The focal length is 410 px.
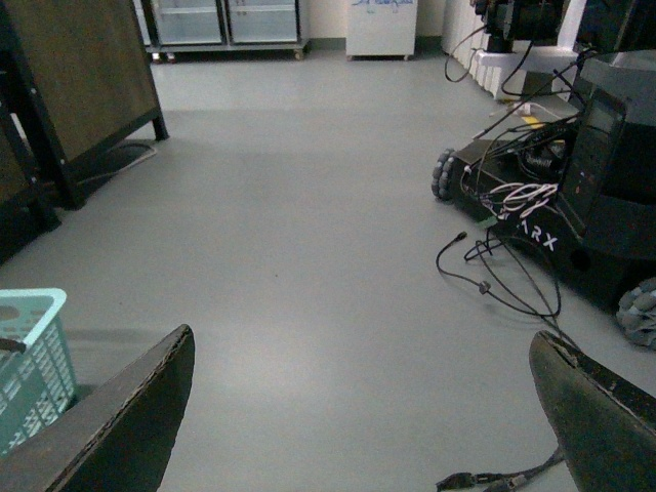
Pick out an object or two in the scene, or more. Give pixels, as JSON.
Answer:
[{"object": "dark wheeled machine", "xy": [574, 174]}]

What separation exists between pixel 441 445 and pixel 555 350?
0.60m

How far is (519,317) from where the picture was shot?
82.6cm

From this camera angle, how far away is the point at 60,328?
2.086 feet

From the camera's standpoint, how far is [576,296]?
2.849ft

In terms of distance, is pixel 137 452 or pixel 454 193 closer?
pixel 137 452

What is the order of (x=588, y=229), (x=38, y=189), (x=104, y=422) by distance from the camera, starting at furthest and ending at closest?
(x=38, y=189) > (x=588, y=229) > (x=104, y=422)

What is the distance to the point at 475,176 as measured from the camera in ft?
3.54

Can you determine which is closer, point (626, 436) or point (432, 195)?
point (626, 436)

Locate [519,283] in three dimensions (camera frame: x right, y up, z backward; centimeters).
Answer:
(43.0, -7.3, -91.7)

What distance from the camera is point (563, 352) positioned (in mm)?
88

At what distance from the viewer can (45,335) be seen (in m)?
0.60

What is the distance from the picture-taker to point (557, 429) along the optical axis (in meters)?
0.09

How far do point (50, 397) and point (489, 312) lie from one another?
2.629ft

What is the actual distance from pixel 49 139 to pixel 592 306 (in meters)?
1.49

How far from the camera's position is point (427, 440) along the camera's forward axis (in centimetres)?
61.7

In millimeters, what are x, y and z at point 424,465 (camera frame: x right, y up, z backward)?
(139, -310, -584)
